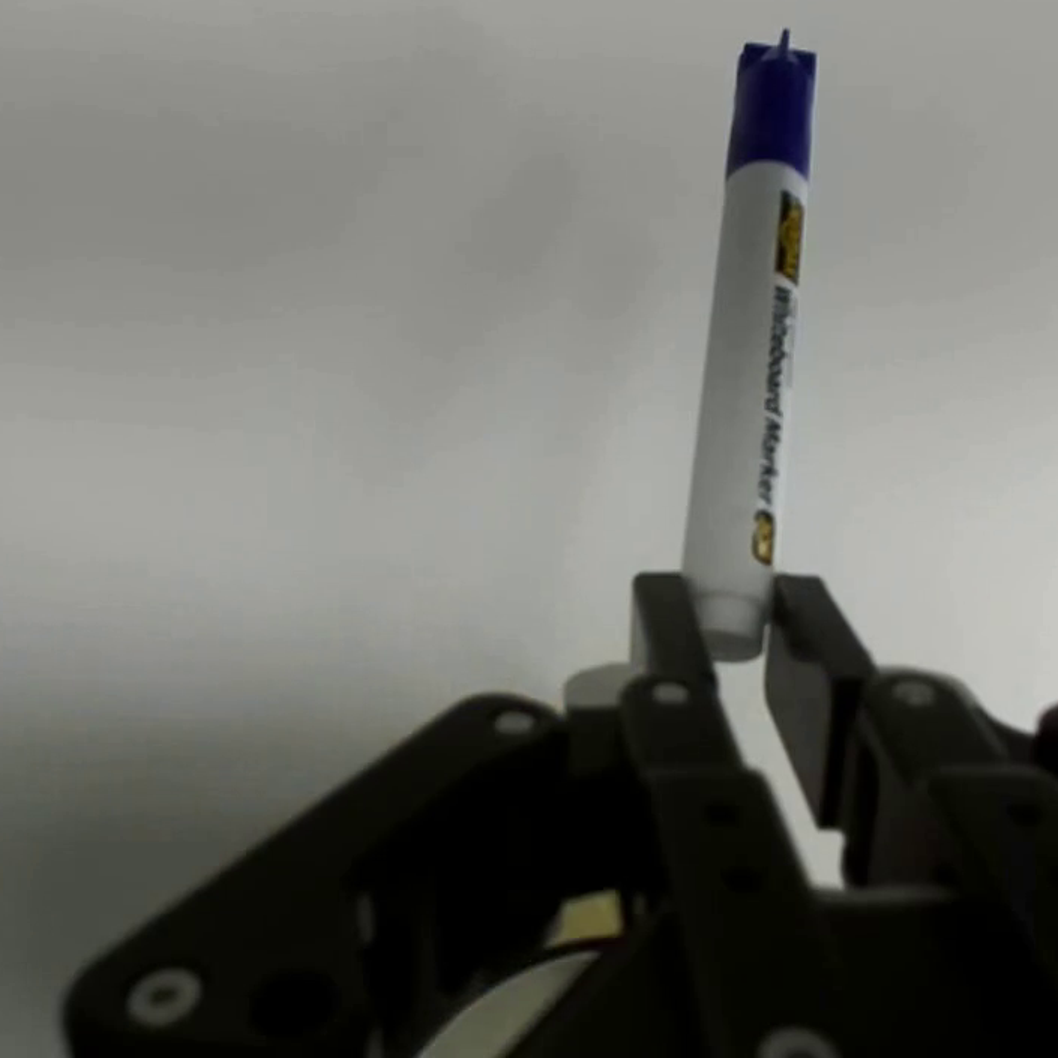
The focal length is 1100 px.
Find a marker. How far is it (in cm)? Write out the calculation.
Position in the image: (746, 383)
Opposite edges: (707, 343), (792, 351)
Apparent size = √((792 − 707)² + (351 − 343)²) = 85 px
Actual size ≈ 1.4 cm
Depth = focal length × actual size / apparent size = 1100 × 1.4 / 85 = 18.1 cm
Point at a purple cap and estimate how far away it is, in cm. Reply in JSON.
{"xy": [770, 113], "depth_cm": 19.3}
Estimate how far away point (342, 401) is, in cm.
27.5
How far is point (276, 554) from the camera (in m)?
0.272
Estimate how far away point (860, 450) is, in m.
0.317
